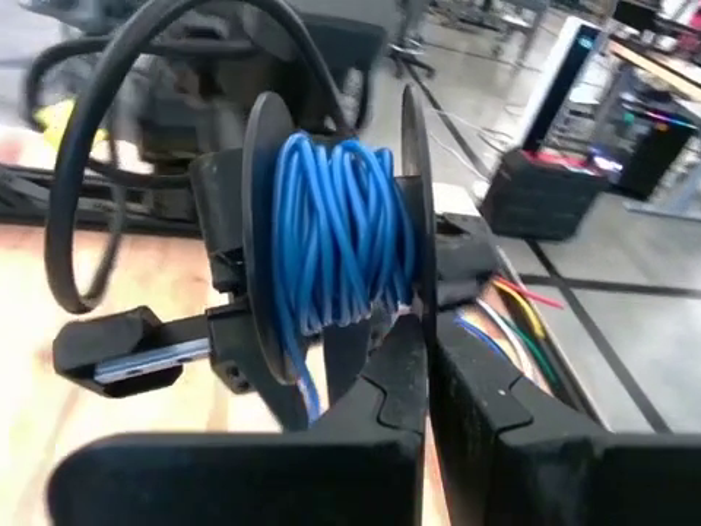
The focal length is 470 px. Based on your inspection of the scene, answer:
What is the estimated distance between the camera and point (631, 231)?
8.515ft

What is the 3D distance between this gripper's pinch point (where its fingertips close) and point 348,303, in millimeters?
20

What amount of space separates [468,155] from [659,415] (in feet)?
5.829

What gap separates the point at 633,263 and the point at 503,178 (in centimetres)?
89.7

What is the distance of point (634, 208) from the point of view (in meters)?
2.833

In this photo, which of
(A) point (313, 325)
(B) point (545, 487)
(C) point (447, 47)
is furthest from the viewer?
(C) point (447, 47)

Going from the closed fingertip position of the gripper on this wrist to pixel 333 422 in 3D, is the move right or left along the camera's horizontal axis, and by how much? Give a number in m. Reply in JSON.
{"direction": "left", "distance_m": 0.020}

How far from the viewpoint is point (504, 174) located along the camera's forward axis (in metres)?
2.019

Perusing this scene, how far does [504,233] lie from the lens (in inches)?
85.56

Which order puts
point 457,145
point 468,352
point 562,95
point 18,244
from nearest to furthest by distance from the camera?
point 468,352, point 18,244, point 562,95, point 457,145

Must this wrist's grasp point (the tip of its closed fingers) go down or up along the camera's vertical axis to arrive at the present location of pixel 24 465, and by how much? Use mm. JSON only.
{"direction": "down", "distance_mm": 110}

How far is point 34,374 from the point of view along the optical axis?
0.356 metres

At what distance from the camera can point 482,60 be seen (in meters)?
4.658

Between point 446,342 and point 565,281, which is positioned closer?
point 446,342

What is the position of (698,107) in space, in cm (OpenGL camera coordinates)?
(215.8, 96.3, -272.9)

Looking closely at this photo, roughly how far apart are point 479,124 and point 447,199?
9.206ft

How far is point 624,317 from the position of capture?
191.6cm

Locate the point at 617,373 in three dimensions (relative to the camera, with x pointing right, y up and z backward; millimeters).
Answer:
(969, -401, -1638)

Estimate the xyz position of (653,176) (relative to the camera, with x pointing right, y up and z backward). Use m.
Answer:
(1.954, 0.560, -2.873)

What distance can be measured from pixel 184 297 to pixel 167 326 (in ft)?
0.820

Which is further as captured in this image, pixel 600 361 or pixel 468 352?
pixel 600 361

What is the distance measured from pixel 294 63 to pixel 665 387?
1.926 meters

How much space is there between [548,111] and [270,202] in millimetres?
2255

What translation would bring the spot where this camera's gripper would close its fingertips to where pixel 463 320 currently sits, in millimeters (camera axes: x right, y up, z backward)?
(101, -42, -375)

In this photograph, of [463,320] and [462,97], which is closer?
[463,320]

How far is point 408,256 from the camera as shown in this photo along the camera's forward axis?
0.352 ft

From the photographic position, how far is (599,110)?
10.519 ft
